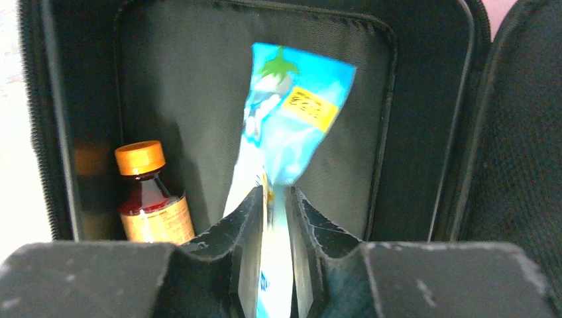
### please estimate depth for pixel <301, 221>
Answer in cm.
9.9 centimeters

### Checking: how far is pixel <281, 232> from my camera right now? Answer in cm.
17.0 centimeters

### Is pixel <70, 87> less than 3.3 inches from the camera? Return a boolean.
False

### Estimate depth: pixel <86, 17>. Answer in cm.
14.7 centimeters

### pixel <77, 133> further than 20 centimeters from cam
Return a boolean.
False

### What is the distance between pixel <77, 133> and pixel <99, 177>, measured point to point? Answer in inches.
1.4 inches

